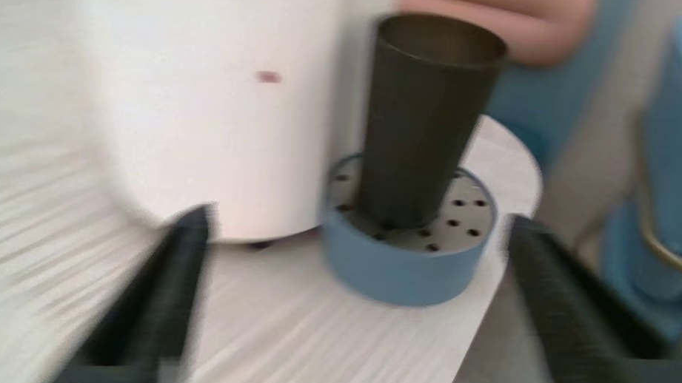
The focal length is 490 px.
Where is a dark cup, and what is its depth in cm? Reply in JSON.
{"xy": [435, 120], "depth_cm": 27.1}
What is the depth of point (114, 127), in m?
0.34
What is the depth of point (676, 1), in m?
1.00
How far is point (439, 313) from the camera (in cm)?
35.0
